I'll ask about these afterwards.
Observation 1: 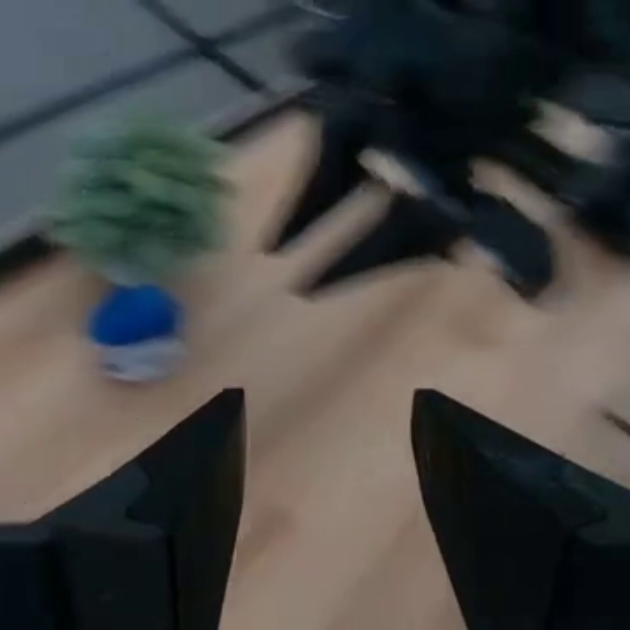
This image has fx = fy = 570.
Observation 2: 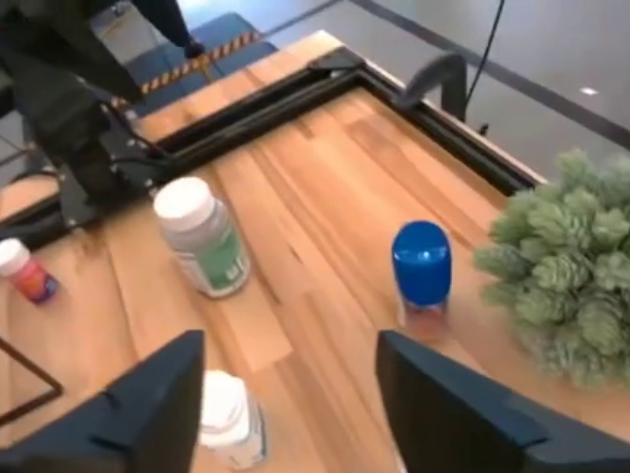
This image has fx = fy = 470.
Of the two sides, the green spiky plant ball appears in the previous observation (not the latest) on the left.
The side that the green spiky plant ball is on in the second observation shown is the right.
